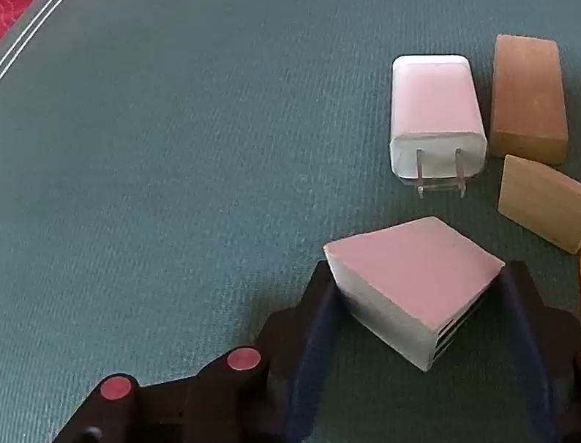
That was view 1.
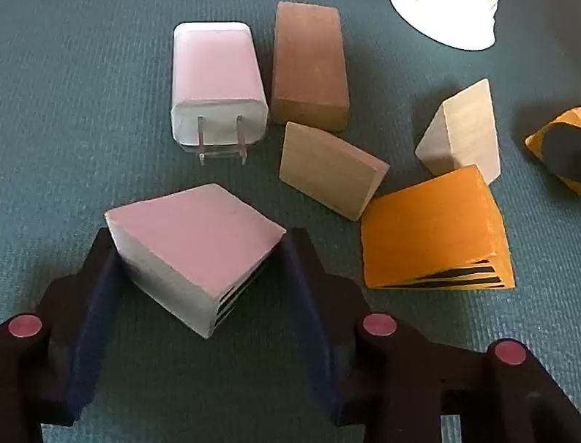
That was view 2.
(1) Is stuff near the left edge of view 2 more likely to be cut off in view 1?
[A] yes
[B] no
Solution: B
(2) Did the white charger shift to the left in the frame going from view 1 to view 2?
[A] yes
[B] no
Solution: A
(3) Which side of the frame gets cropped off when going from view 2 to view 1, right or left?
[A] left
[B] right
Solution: B
